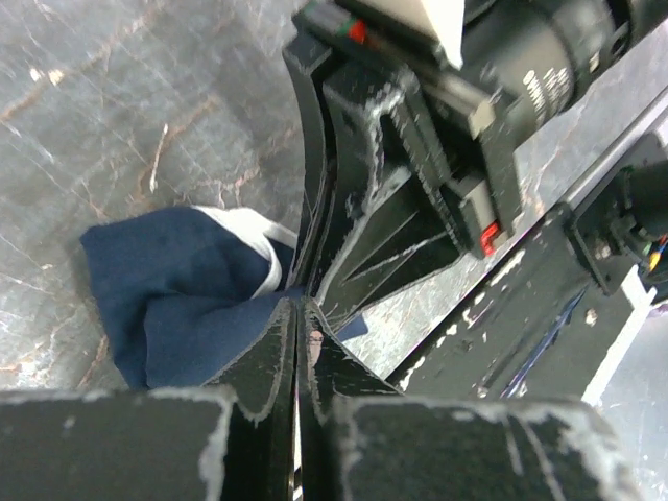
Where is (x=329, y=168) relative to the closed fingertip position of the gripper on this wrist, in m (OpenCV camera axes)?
(0.010, -0.048, 0.012)

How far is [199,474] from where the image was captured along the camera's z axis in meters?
0.03

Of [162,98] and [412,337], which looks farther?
[412,337]

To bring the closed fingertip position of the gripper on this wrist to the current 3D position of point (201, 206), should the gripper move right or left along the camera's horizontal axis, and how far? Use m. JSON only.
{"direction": "left", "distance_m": 0.051}

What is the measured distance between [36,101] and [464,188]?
17.4 cm

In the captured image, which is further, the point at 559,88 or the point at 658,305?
the point at 658,305

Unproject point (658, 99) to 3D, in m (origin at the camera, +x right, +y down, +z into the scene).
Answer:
(0.345, -0.161, 0.503)

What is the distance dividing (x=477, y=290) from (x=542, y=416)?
0.920 feet

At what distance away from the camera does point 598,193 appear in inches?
15.32

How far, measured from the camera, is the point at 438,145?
5.44 inches

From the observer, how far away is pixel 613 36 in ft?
0.49

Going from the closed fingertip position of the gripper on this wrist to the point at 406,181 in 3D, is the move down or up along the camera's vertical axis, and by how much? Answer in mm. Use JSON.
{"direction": "up", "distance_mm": 44}

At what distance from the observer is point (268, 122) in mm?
238

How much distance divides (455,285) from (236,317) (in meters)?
0.17

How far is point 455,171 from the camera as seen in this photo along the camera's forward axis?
154 mm

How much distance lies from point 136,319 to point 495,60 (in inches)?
6.18

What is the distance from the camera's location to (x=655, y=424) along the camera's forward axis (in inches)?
15.08

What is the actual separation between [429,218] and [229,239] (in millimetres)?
85

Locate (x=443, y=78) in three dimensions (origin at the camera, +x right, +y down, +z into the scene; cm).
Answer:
(2.9, -4.5, 12.1)

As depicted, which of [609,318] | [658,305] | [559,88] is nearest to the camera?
[559,88]

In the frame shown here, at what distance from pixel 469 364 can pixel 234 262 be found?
0.551ft

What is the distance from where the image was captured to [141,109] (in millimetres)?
202

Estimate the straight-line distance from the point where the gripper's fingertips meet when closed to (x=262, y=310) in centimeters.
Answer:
3.5

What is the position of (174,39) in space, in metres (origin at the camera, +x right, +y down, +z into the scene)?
(-0.079, -0.104, 0.217)

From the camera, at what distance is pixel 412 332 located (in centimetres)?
26.6

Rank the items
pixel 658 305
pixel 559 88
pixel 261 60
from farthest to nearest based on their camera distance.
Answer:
pixel 658 305, pixel 261 60, pixel 559 88

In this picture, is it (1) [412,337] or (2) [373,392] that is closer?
(2) [373,392]
